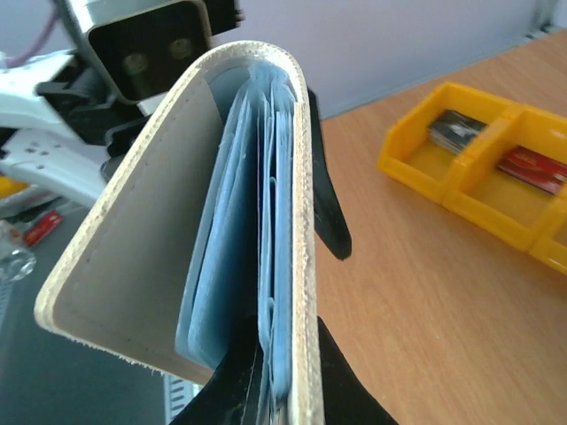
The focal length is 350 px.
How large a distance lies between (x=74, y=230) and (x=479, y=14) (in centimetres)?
93.5

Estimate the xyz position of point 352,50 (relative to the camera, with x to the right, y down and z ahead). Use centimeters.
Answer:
(14.0, -31.3, 68.1)

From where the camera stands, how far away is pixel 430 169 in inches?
22.14

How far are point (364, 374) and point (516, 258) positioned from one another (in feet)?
0.815

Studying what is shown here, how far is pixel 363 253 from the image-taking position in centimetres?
51.6

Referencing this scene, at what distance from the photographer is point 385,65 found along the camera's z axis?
720 millimetres

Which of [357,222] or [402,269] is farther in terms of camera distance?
[357,222]

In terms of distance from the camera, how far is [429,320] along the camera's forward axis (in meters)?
0.438

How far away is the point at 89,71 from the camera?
27.0cm

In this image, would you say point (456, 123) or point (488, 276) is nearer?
point (488, 276)

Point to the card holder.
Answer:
(143, 266)

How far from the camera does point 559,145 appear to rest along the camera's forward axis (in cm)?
47.8

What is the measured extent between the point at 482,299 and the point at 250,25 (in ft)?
1.834

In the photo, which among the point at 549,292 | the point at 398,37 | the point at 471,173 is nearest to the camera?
the point at 549,292

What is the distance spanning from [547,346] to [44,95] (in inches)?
21.66

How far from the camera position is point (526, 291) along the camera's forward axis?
42.4 centimetres

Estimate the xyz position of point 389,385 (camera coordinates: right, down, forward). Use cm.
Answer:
(12.9, 20.9, 41.0)

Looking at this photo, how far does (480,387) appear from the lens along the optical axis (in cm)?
38.3
